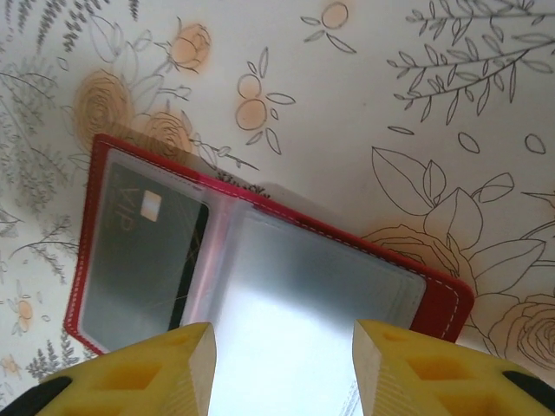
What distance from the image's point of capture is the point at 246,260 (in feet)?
0.408

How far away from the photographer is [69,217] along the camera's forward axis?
0.565ft

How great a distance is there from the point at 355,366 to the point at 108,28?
16.7 centimetres

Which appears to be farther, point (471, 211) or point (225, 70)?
point (225, 70)

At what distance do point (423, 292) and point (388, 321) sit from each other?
1.5 cm

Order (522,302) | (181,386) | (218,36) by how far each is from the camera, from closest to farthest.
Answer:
(181,386) → (522,302) → (218,36)

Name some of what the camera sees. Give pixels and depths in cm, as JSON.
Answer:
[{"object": "card holder", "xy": [442, 303], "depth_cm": 10.1}]

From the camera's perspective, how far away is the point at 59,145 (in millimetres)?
170

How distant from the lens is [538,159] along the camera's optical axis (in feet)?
0.291

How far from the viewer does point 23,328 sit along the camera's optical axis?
0.200 m

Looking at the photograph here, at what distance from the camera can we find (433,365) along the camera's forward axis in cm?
7.2

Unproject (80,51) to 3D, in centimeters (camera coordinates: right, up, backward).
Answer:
(-9.4, 7.4, -15.8)

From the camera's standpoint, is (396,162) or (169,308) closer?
(396,162)

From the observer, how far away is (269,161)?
12.2 cm

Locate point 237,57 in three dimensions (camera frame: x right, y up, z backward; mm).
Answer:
(-16, 55, -123)

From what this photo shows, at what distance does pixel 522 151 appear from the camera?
90mm

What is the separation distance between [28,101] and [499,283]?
0.227 m

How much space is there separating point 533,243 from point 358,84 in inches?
2.65
